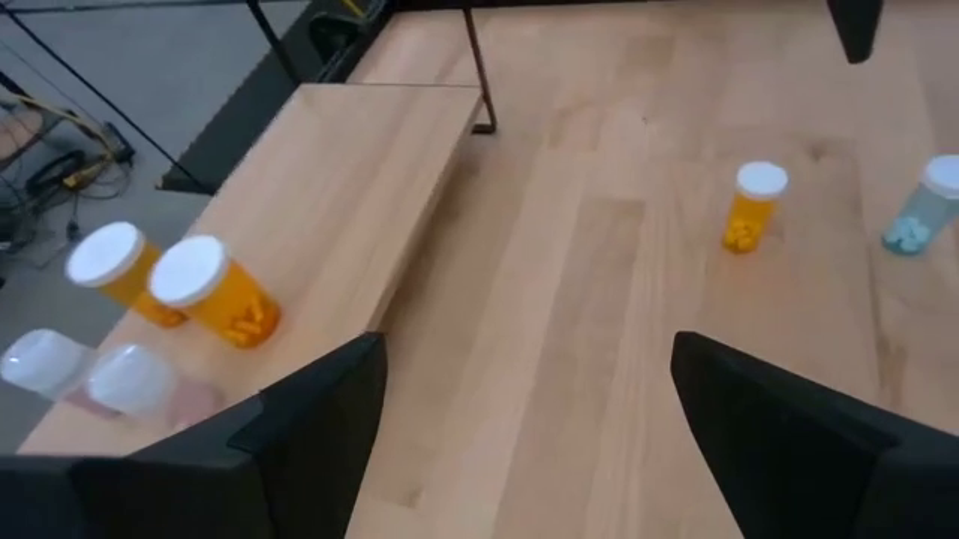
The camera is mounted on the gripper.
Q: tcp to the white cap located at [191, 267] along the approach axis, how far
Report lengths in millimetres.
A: 156 millimetres
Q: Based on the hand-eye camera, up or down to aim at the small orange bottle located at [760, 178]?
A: up
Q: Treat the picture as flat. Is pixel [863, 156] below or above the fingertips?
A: above
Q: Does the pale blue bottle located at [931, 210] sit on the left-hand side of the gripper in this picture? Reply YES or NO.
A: NO
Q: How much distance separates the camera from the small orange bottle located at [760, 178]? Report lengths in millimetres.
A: 281 millimetres
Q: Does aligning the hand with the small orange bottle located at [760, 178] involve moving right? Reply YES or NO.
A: YES
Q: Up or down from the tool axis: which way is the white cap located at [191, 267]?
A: down
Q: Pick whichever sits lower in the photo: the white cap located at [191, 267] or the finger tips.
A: the finger tips
